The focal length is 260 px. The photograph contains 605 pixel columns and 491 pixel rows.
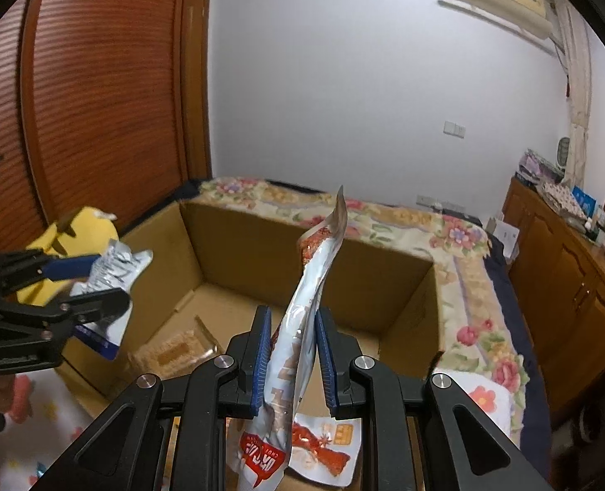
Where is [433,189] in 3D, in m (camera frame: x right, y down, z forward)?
(1.004, -0.430, 1.745)

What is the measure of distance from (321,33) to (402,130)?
2.985ft

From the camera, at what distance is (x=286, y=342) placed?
0.317 ft

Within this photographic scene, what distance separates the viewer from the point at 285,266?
0.934 feet

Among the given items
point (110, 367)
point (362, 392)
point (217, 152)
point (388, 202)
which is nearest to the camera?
point (362, 392)

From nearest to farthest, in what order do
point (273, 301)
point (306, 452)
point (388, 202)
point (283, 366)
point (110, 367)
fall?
point (283, 366), point (306, 452), point (110, 367), point (273, 301), point (388, 202)

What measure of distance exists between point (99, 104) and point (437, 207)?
7.008 feet

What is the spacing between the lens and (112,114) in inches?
24.15

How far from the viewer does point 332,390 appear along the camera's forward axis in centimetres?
6.9

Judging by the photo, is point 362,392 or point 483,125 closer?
point 362,392

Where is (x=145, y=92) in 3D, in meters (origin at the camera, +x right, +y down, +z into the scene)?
(-0.598, -0.596, 0.717)

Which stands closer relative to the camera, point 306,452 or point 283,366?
point 283,366

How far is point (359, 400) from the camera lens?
64 millimetres

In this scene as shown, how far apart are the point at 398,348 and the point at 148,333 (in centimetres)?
28.5

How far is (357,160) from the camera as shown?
71.50 inches

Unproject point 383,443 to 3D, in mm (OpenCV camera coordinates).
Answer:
(19, 45, 43)

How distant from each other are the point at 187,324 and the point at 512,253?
6.257 feet

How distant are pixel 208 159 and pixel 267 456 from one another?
2.264m

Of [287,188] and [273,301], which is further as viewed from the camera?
[287,188]

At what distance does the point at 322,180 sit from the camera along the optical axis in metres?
1.987

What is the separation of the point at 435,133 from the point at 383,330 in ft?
5.715

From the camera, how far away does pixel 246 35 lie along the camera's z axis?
143.0 cm

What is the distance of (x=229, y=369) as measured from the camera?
71 millimetres
